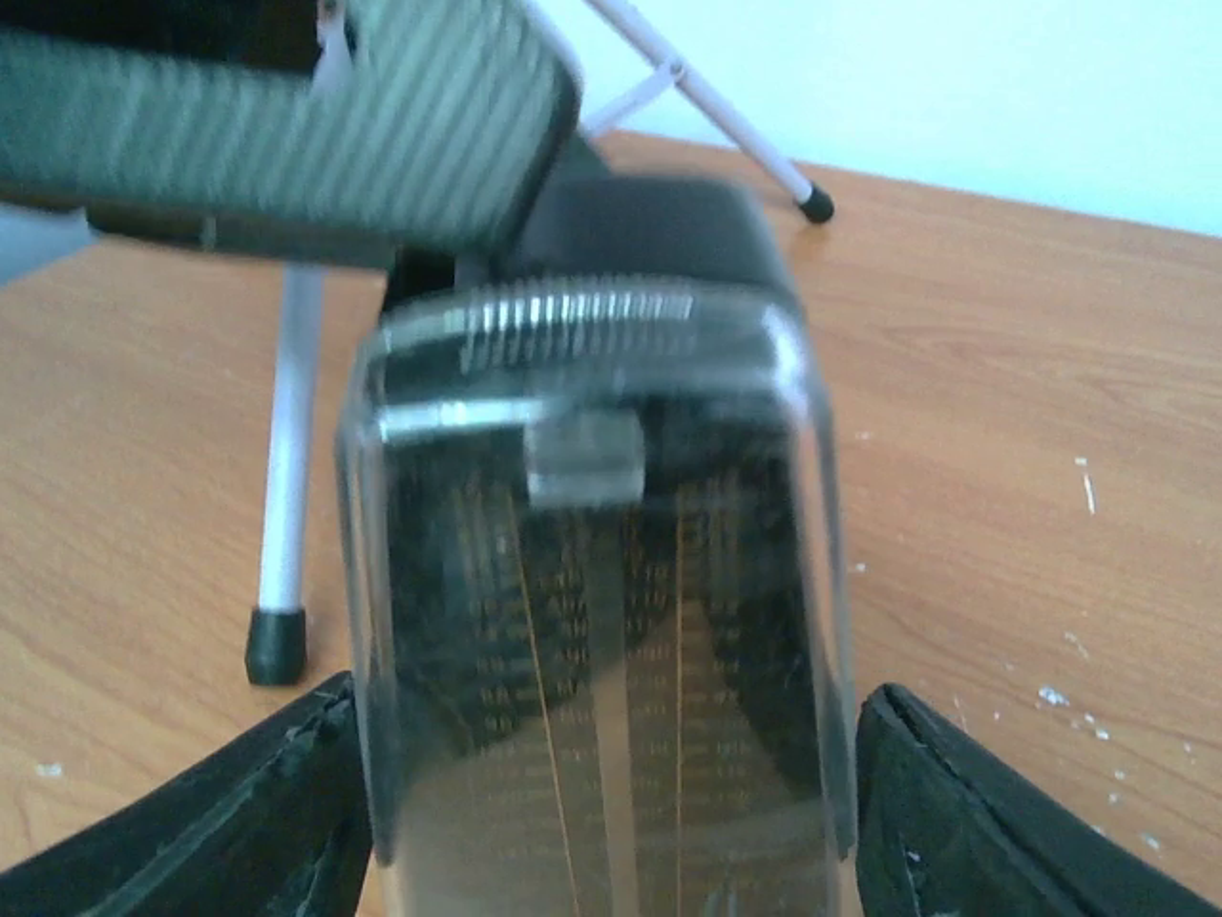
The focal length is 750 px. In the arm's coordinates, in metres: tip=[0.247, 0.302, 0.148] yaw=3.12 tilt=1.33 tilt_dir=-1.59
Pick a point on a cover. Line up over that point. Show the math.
Cover: pixel (602, 822)
Spot straight below the gripper: (621, 709)
Error right in the image ≈ -0.002 m
Error up in the image ≈ -0.020 m
Image right, in the arm's axes = (cos(yaw), sin(yaw)) = (cos(3.12), sin(3.12)) = (-1.000, 0.022)
Image up, in the arm's axes = (-sin(yaw), cos(yaw)) = (-0.022, -1.000)
Move = error right × image right + error up × image up = -0.002 × (-1.000, 0.022) + (-0.020) × (-0.022, -1.000) = (0.002, 0.020) m
Target = tip + move = (0.247, 0.302) + (0.002, 0.020) = (0.249, 0.322) m
Distance to move = √(0.002² + 0.020²) = 0.02010 m
Lined up already (within 0.02 m)? 0.02010 ≥ 0.02, so no
